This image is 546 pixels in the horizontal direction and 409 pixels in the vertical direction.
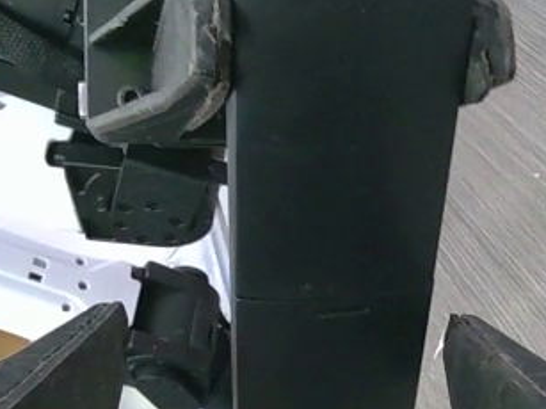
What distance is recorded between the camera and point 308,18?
10.3 cm

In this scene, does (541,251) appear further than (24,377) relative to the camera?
Yes

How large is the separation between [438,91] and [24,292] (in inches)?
14.61

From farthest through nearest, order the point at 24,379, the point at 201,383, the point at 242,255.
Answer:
the point at 201,383
the point at 242,255
the point at 24,379

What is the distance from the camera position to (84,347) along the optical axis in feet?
0.393

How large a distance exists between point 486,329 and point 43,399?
0.077 meters

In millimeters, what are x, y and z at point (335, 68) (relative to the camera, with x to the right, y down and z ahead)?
(10, -21, 107)

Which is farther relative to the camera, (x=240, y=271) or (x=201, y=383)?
(x=201, y=383)

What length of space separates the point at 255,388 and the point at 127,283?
341 mm

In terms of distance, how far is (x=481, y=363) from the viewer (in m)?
0.117

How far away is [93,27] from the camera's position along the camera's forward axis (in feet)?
0.555

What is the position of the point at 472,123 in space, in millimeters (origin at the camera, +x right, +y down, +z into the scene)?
(149, -60, 520)

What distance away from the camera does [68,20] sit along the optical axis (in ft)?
0.809

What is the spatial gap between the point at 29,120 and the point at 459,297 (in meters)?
0.281

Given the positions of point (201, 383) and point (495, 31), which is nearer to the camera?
point (495, 31)

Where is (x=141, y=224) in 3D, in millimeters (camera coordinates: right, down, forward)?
(-59, 9, 315)

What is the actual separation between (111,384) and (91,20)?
0.284 feet

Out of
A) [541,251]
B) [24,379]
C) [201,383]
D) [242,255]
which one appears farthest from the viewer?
[201,383]

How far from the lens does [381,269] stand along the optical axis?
12.4 centimetres

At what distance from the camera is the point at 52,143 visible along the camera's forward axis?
0.307m

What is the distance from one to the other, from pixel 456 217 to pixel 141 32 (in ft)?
1.198

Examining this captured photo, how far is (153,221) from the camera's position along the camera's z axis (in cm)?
31.3

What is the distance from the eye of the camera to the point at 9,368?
0.103 m
